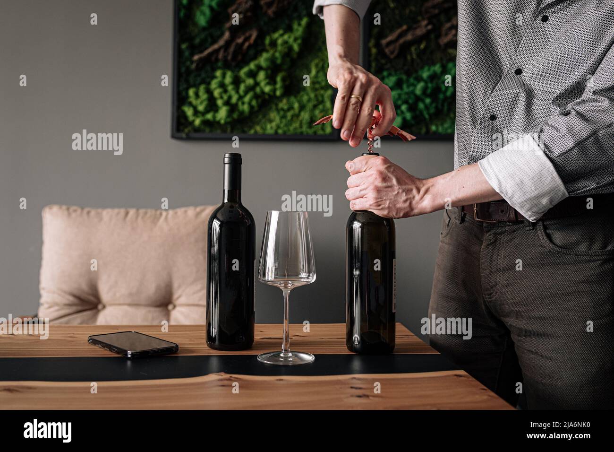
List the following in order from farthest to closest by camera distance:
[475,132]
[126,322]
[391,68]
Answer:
[391,68] > [126,322] > [475,132]

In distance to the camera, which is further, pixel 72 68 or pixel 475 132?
pixel 72 68

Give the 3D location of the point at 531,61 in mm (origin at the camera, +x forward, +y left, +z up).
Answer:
(1083, -493, 361)

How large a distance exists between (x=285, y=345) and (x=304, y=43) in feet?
4.86

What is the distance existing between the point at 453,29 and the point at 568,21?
40.8 inches

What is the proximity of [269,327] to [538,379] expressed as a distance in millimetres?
575

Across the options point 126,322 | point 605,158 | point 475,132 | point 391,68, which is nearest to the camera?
point 605,158

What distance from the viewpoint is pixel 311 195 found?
1999mm

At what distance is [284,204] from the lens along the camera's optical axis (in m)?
1.98

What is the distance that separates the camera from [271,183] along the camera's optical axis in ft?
6.53

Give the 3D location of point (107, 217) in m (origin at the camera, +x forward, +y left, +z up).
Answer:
(1.75, 0.71, 0.03)

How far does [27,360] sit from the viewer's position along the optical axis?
2.59ft

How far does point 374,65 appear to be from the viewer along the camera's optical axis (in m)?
1.99

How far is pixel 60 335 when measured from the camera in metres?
1.00

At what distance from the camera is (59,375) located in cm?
71

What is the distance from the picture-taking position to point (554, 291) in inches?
39.1

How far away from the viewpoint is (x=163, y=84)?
195 centimetres

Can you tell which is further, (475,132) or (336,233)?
(336,233)

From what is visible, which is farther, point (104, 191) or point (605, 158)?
point (104, 191)

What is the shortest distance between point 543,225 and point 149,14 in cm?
167

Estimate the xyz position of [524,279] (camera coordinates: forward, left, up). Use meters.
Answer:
(1.02, -0.45, -0.11)

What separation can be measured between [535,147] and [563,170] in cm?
6
